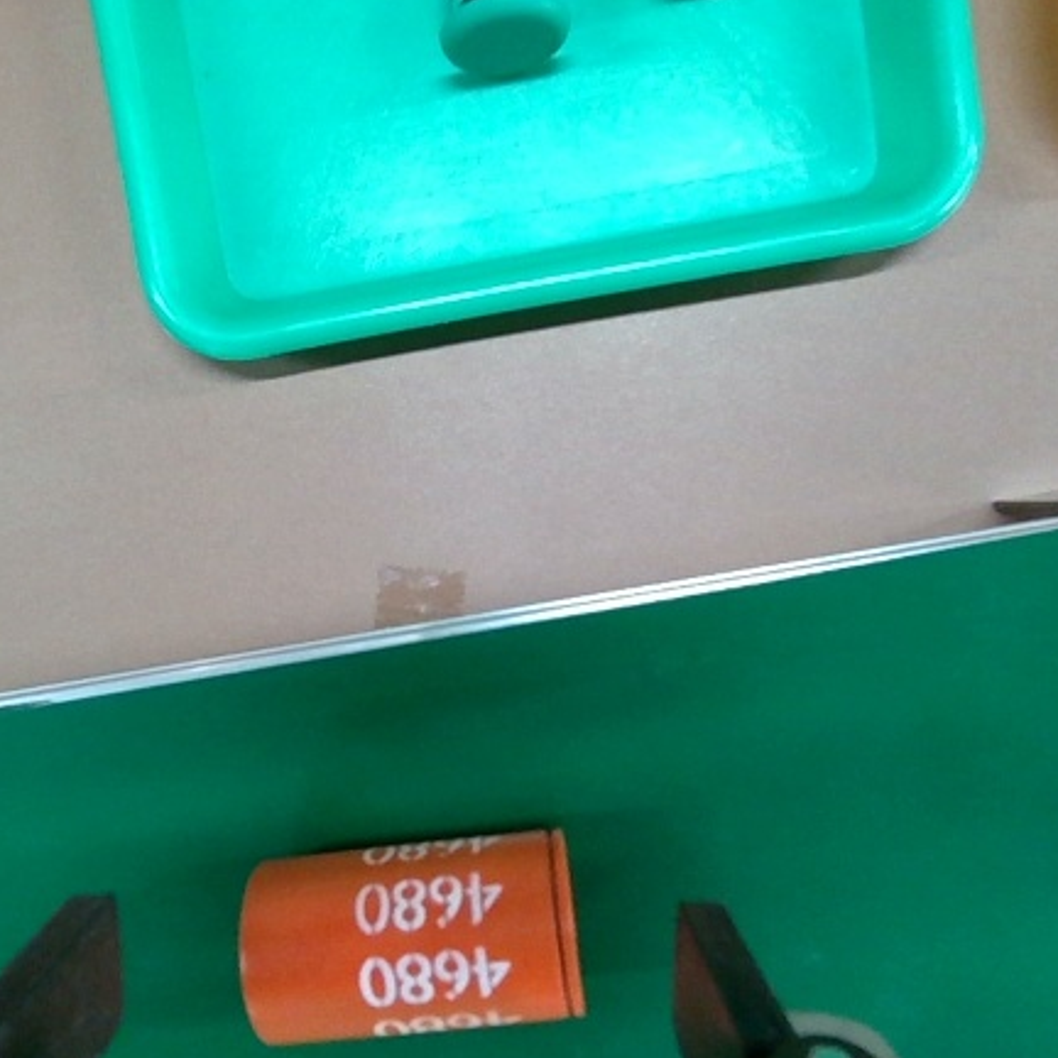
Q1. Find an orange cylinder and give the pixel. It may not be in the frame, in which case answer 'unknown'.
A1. (x=412, y=936)

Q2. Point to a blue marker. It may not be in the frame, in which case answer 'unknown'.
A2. unknown

